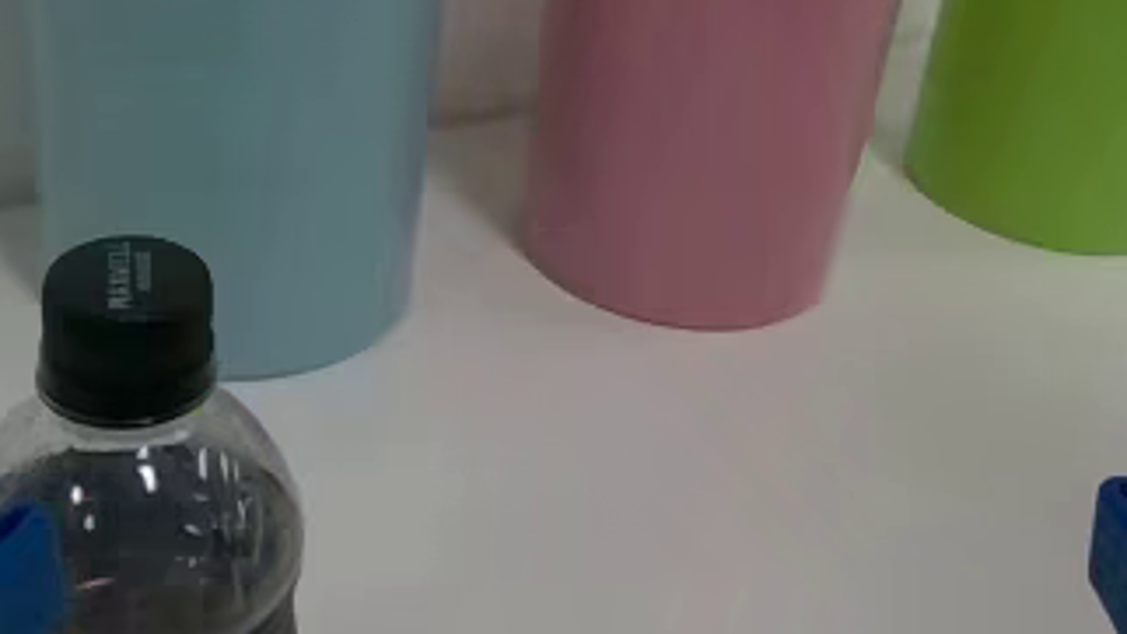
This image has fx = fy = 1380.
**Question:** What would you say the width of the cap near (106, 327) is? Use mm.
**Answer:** 29 mm.

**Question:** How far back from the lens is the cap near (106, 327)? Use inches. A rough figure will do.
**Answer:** 9 in.

